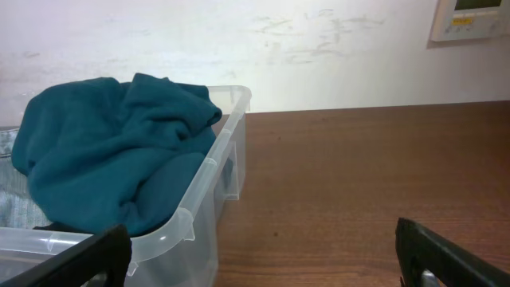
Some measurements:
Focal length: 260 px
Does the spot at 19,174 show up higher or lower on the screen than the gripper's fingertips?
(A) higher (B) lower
(A)
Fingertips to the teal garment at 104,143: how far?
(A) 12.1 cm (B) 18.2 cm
(B)
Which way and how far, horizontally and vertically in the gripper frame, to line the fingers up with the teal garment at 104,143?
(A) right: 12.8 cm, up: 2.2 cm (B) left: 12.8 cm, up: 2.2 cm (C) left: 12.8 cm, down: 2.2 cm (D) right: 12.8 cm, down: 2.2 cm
(C)
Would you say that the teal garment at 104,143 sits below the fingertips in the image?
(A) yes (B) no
(B)
